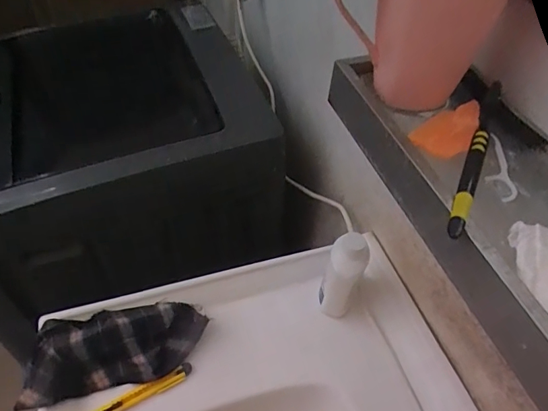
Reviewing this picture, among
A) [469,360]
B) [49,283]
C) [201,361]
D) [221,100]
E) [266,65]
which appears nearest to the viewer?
[469,360]

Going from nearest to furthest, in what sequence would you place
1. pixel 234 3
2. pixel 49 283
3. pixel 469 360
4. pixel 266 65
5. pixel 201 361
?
pixel 469 360 < pixel 201 361 < pixel 49 283 < pixel 234 3 < pixel 266 65

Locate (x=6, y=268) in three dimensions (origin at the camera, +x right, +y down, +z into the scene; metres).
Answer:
(-0.409, 0.096, 0.650)

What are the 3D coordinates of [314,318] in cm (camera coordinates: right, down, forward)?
(5.6, 15.6, 58.8)

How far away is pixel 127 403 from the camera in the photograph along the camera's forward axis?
1.610 feet

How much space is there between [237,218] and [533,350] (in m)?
0.644

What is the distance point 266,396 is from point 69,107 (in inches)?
21.63

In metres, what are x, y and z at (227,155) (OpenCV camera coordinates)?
(-0.077, -0.082, 0.703)

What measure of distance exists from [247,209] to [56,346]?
0.415 m

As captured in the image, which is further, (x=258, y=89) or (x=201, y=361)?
(x=258, y=89)

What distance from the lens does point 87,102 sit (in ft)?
2.342

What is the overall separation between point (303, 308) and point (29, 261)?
0.425 metres

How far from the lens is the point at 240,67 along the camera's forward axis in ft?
3.562

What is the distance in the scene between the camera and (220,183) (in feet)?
2.463

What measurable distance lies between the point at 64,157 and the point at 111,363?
47.4 centimetres

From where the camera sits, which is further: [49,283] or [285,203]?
[285,203]

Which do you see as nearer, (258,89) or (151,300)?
(151,300)

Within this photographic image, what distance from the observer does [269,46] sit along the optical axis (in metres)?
1.001

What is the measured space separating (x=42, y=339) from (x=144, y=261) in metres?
0.275

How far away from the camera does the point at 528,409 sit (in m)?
0.417

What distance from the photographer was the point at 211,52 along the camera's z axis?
97.5 cm

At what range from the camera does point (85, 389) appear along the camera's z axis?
49.1cm

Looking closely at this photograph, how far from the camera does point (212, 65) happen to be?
103.4 centimetres
